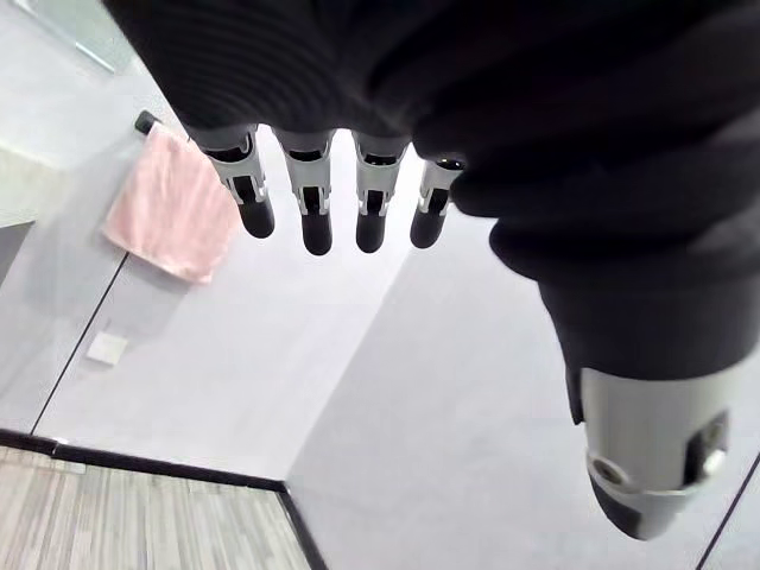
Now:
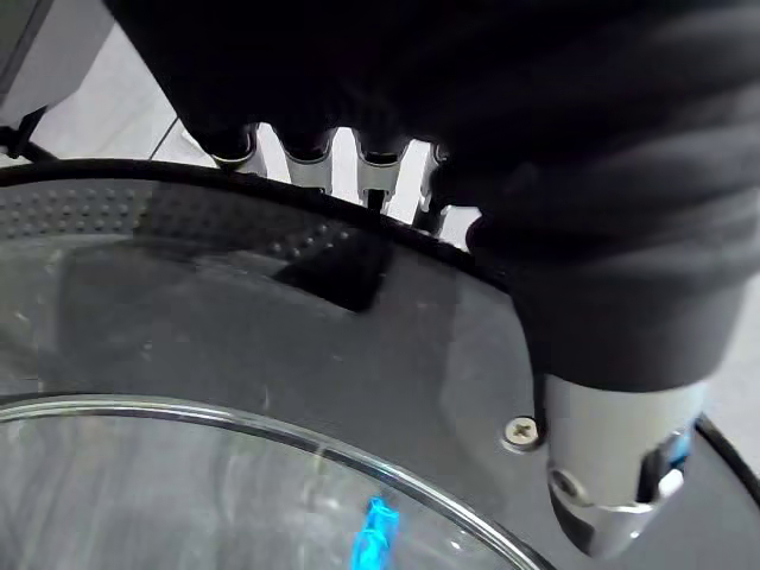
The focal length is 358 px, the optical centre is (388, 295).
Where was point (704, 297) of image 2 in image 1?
on the gripper
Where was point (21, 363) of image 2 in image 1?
out of view
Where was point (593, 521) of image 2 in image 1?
on the gripper
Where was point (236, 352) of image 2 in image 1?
out of view
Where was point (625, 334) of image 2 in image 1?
on the gripper
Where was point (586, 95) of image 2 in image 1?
on the gripper
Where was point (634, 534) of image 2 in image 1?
on the gripper
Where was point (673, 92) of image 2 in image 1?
on the gripper
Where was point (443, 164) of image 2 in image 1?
on the gripper
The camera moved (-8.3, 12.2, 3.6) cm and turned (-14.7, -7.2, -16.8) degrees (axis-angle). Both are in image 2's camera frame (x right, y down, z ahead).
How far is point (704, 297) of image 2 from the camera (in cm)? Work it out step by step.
In image 1: it moves with the camera, so can't triangulate
Depth by eye ~ 5.2 cm
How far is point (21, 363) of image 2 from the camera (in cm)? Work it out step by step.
In image 1: out of view, so can't triangulate
Depth by eye ~ 14.7 cm
